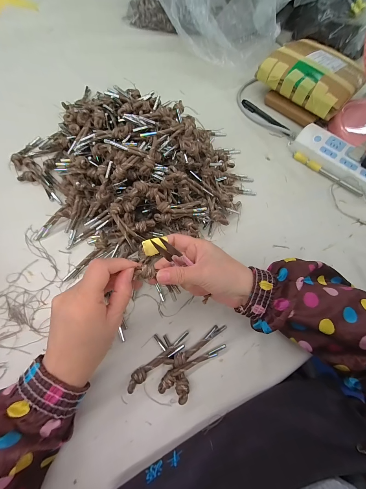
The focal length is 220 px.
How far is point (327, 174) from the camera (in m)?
0.429
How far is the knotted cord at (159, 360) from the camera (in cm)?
28.0
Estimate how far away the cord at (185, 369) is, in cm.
28.2
